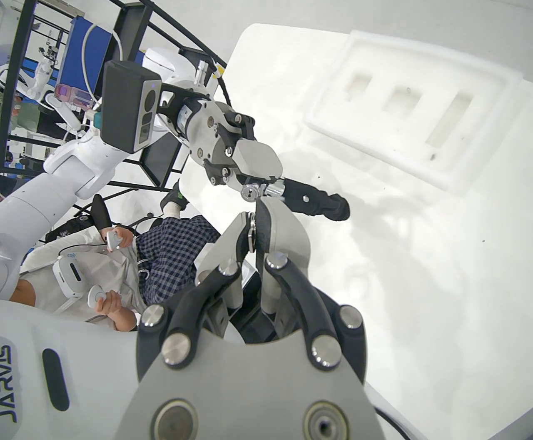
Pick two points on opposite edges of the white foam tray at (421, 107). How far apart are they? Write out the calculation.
Actual size ≈ 21.3 cm
Opposite edges: (384, 160), (437, 46)
Size in pixels = sqrt((437 - 384)^2 + (160 - 46)^2) = 126 px
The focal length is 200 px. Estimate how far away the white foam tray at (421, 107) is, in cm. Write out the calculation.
Distance from the camera = focal length * actual size / size in pixels = 200 * 21.3 / 126 = 33.8 cm
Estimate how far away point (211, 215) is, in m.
0.651
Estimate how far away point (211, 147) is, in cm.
22.6
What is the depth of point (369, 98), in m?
0.377
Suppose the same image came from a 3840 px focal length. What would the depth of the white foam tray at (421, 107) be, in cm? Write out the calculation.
Distance from the camera = focal length * actual size / size in pixels = 3840 * 21.3 / 126 = 649.1 cm
